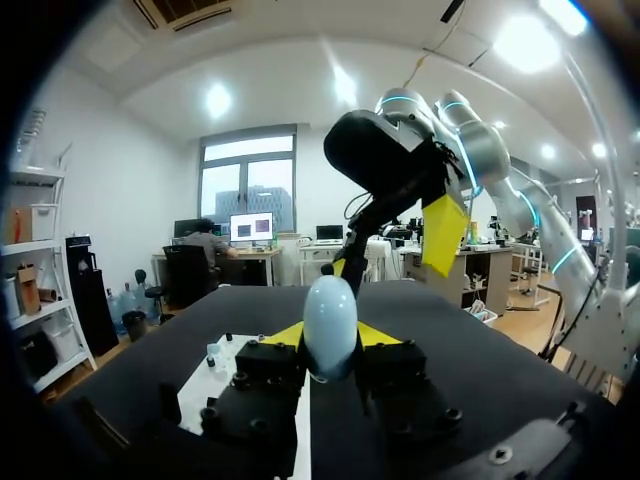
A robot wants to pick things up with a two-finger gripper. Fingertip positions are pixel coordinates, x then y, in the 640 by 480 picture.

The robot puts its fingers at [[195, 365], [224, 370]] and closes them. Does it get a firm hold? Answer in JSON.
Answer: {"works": false, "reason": "misses"}

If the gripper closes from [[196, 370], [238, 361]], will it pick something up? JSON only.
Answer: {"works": false, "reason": "misses"}

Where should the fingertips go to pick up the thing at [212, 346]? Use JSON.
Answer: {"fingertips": [[200, 357], [229, 361]]}

